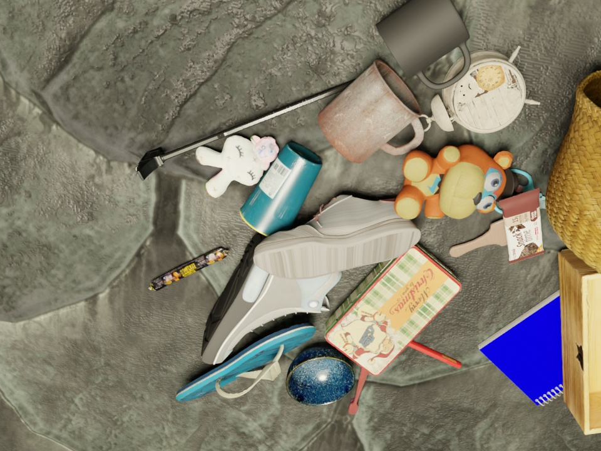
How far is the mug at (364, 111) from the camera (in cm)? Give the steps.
Opposite edges: (340, 154), (410, 89)
True size across the view ≈ 12.4 cm
Size in pixels = √((410 − 340)² + (154 − 89)²) = 96 px
Focal length ≈ 570 px
Depth = focal length × true size ÷ size in pixels = 570 × 12.4 ÷ 96 = 73.6 cm
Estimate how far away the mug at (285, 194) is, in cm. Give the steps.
Opposite edges: (310, 150), (255, 231)
True size across the view ≈ 13.8 cm
Size in pixels = √((310 − 255)² + (231 − 150)²) = 98 px
Depth = focal length × true size ÷ size in pixels = 570 × 13.8 ÷ 98 = 80.3 cm
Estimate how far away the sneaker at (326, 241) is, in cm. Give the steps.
Opposite edges: (253, 261), (415, 224)
True size across the view ≈ 23.4 cm
Size in pixels = √((415 − 253)² + (261 − 224)²) = 166 px
Depth = focal length × true size ÷ size in pixels = 570 × 23.4 ÷ 166 = 80.3 cm
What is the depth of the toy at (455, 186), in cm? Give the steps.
Opposite edges: (403, 184), (518, 184)
True size across the view ≈ 15.7 cm
Size in pixels = 518 − 403 = 115 px
Depth = focal length × true size ÷ size in pixels = 570 × 15.7 ÷ 115 = 77.8 cm
